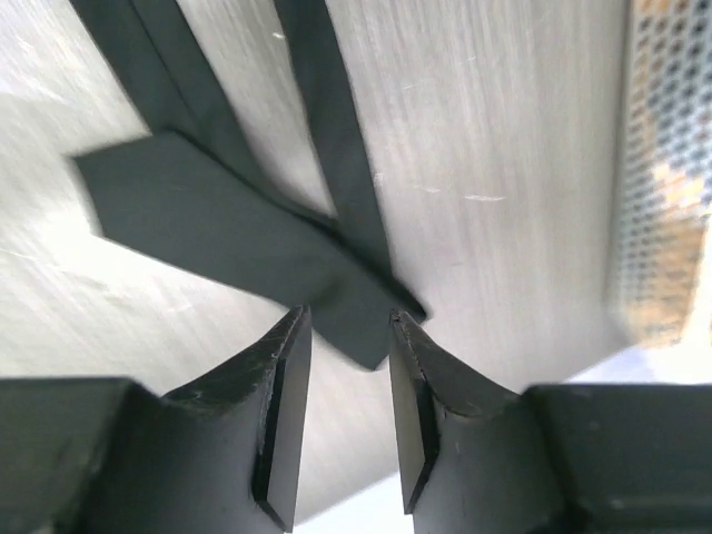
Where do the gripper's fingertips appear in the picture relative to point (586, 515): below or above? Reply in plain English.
In the picture, the gripper's fingertips are above point (586, 515).
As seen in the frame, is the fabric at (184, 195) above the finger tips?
Yes.
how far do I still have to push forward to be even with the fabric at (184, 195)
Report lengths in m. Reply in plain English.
Estimated 0.096 m.
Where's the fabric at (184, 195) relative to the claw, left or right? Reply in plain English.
Left, judging by the image.
